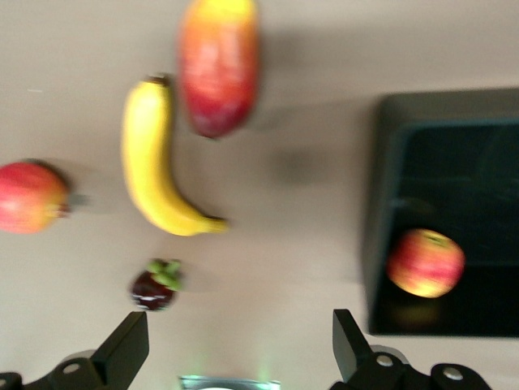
Must the jaws be moved left so they line up with the elongated red-yellow fruit at (219, 34)? yes
Relative distance to fingertips: is the banana or the apple at (426, 263) closer? Answer in a sentence. It's the banana that's closer.
how far ahead of the gripper tips is the elongated red-yellow fruit at (219, 34) along its axis
Tell me briefly. The elongated red-yellow fruit at (219, 34): 86 mm.
